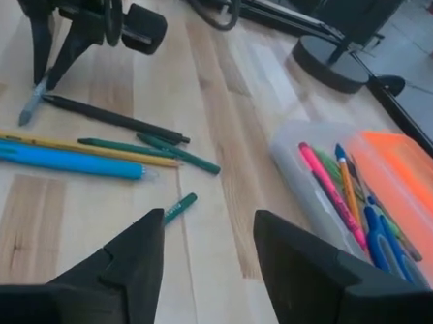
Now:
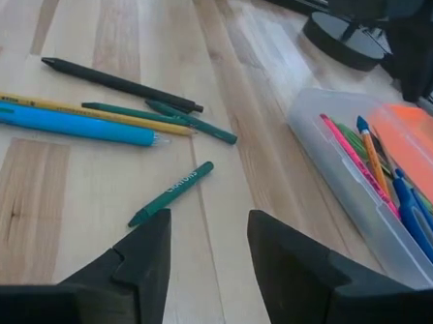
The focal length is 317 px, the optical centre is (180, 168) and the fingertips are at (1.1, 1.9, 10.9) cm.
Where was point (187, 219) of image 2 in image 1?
[170, 248]
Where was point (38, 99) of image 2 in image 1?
[38, 136]
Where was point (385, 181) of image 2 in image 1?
[357, 208]
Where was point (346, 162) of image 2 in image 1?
[318, 194]
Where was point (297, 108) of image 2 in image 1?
[279, 138]
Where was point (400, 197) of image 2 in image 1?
[369, 224]
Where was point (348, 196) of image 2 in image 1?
[320, 225]
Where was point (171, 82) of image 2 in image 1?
[162, 113]
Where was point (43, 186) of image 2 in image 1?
[42, 220]
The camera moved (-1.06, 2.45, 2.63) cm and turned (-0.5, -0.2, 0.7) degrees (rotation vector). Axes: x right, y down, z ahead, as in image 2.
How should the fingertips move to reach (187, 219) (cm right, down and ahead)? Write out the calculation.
In image 1: (170, 248)
Lens distortion: small
Corrected for the turn = (170, 248) rotated by (0.5, 0.2, -0.7) degrees = (172, 245)
Parallax in y = 245 - 219 = 26 px
Pixels from centre = 245 - 168 = 77 px
Depth = (focal length · move down - pixels from centre · move ahead) / parallax = (317 · 2.45 - 77 · 2.63) / 26 = (776.65 - 202.51) / 26 = 574.14 / 26 = 22.1 cm
Right of the camera = (x - centre x) · depth / focal length = (187 - 180) · 22.1 / 317 = 0.5 cm
Down from the camera = (y - centre y) · depth / focal length = (219 - 168) · 22.1 / 317 = 3.6 cm
From the fingertips = (right, down, depth) - fingertips = (0.5, 3.6, 22.1) - (1.1, 1.9, 10.9) = (-0.6, 1.7, 11.2) cm
Is that point where the fingertips would close? no
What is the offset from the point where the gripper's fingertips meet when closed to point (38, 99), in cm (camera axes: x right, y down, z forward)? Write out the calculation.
In image 1: (38, 136)
Lens distortion: small
Corrected for the turn = (38, 136) rotated by (0.5, 0.2, -0.7) degrees = (39, 135)
Parallax in y = 135 - 99 = 36 px
Pixels from centre = 135 - 168 = -33 px
Depth = (focal length · move down - pixels from centre · move ahead) / parallax = (317 · 2.45 - (-33) · 2.63) / 36 = (776.65 - (-86.79)) / 36 = 863.44 / 36 = 24.0 cm
Right of the camera ≈ -10.9 cm
Down from the camera ≈ -5.3 cm
From the fingertips = (right, down, depth) - fingertips = (-10.9, -5.3, 24.0) - (1.1, 1.9, 10.9) = (-12.0, -7.2, 13.1) cm
Is that point where the fingertips would close? no
